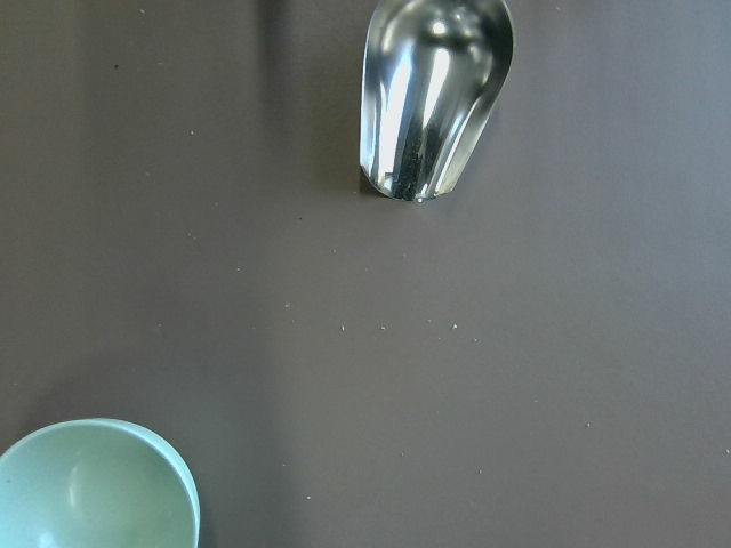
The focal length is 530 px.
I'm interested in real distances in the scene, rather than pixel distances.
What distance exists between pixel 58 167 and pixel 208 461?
0.759 ft

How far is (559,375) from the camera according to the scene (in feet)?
1.259

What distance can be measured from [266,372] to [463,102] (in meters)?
0.231

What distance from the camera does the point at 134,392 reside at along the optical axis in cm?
37.0

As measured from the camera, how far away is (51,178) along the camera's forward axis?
36.7 centimetres

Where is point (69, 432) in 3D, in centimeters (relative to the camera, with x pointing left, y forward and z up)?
(18.5, 32.8, -10.0)

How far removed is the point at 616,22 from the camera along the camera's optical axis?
0.388 m

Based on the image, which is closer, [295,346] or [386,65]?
[386,65]

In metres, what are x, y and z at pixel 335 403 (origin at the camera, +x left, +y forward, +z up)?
(0.023, 0.376, -0.094)

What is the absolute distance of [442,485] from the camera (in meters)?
0.379

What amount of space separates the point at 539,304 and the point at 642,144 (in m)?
0.140

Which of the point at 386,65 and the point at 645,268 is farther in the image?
the point at 645,268

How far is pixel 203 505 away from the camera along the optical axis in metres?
0.373

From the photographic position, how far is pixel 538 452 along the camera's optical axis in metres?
0.383

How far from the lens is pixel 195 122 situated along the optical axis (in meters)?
0.372

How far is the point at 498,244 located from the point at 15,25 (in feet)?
1.227

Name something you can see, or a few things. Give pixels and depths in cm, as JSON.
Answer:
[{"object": "metal scoop", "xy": [434, 91], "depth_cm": 35.9}]
